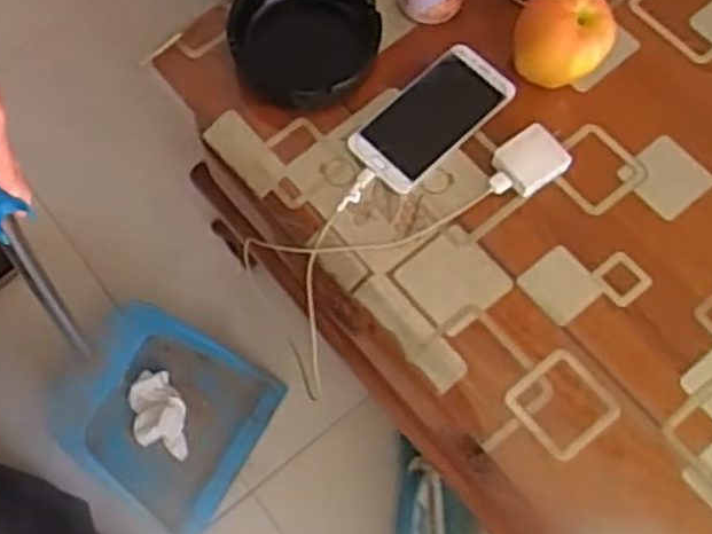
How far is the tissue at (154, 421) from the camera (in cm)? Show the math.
Opposite edges: (167, 371), (172, 456)
True size ≈ 11.4 cm
Size in pixels = √((172 − 167)² + (456 − 371)²) = 85 px
Focal length ≈ 860 px
Depth = focal length × true size / size in pixels = 860 × 11.4 / 85 = 115.3 cm
